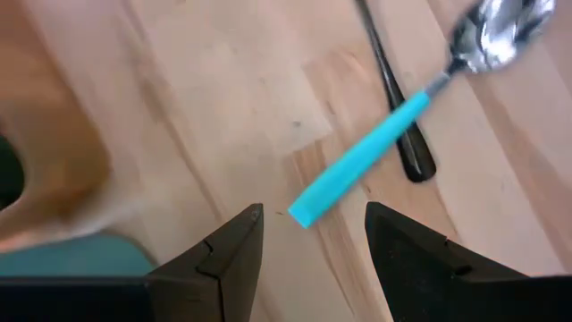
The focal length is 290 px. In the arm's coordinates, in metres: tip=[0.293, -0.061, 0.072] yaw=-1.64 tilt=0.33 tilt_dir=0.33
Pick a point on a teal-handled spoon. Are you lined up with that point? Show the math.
Teal-handled spoon: at (357, 165)
Where the gripper would land: (321, 188)
Offset right in the picture ≈ 0.023 m
Offset up in the picture ≈ 0.015 m
Picture right, in the arm's axes = (cos(yaw), sin(yaw)) = (cos(-1.64), sin(-1.64)) = (-0.069, -0.998)
Picture up, in the arm's axes = (-sin(yaw), cos(yaw)) = (0.998, -0.069)
Move = offset right × picture right + offset up × picture up = 0.023 × (-0.069, -0.998) + 0.015 × (0.998, -0.069) = (0.013, -0.024) m
Goal = tip + move = (0.293, -0.061) + (0.013, -0.024) = (0.306, -0.085) m
Length of the move = √(0.013² + (-0.024)²) = 0.027 m
Lined up (within 0.02 m)? 0.027 ≥ 0.02, so no
